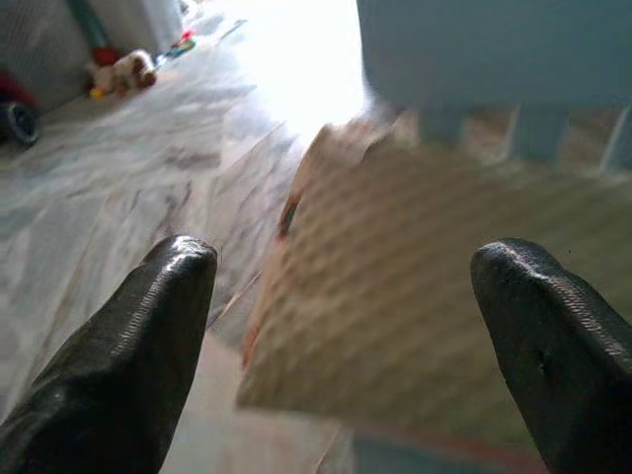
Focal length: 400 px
What is the depth value of the spot at <146, 190> in mm? A rough figure will do. Write numbers in words.
Answer:
One thousand eighty-one millimetres.
What is the depth value of the spot at <390, 49> in mm? A rough figure will do. Write numbers in words.
Answer:
Three hundred sixty-one millimetres.
What is the depth value of the spot at <321, 275> in mm? A rough figure will do. Write numbers in words.
Answer:
Three hundred twenty millimetres.
What is the depth value of the spot at <4, 338> in mm? A rough figure will do. Write numbers in words.
Answer:
Eight hundred thirty-nine millimetres.
What is the depth value of the spot at <215, 205> in mm? A rough figure will do. Write numbers in words.
Answer:
One thousand twelve millimetres.
